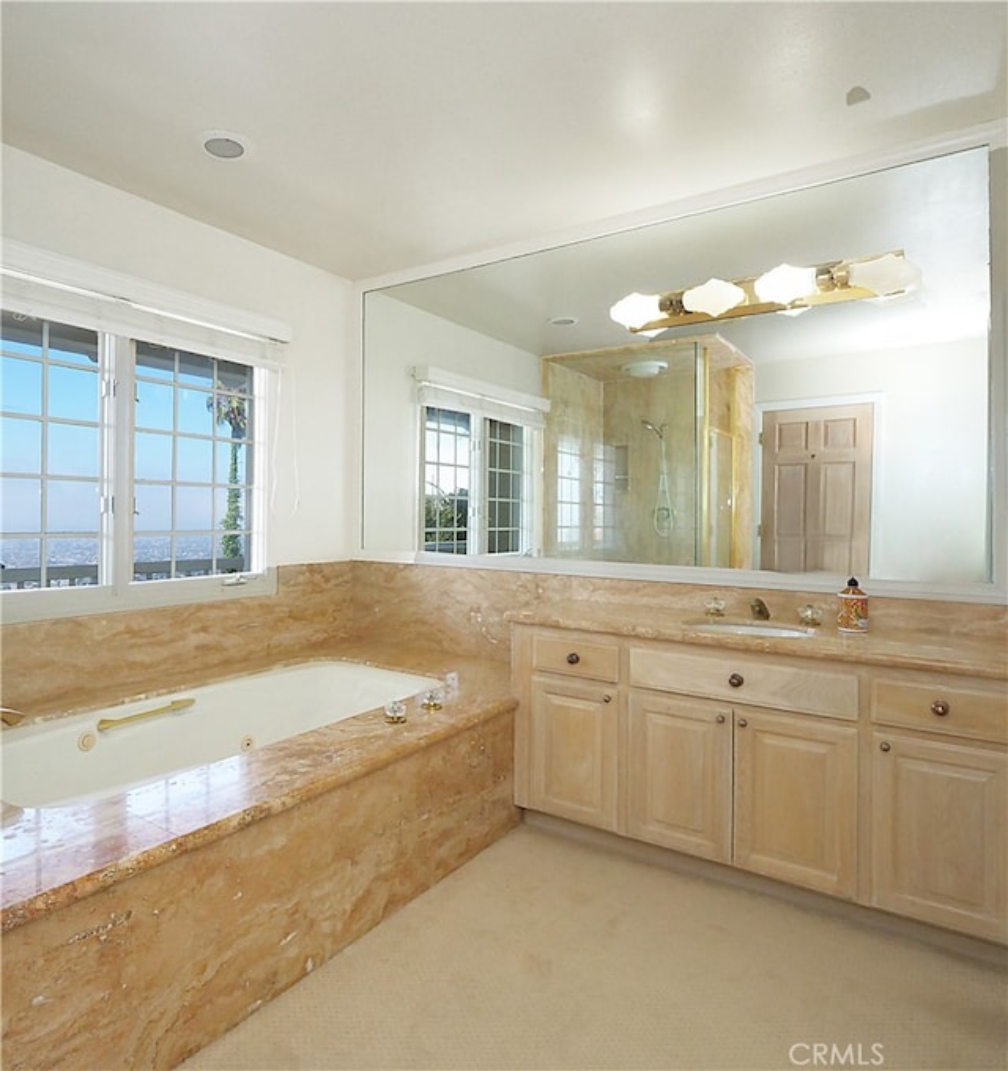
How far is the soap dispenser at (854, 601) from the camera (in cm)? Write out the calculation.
Edges: (853, 576), (852, 632)
Physical size ≈ 18.4 cm
Apparent size = √((853 - 852)² + (632 - 576)²) = 56 px
Focal length ≈ 700 px
Depth = focal length · physical size / apparent size = 700 · 18.4 / 56 = 230.0 cm
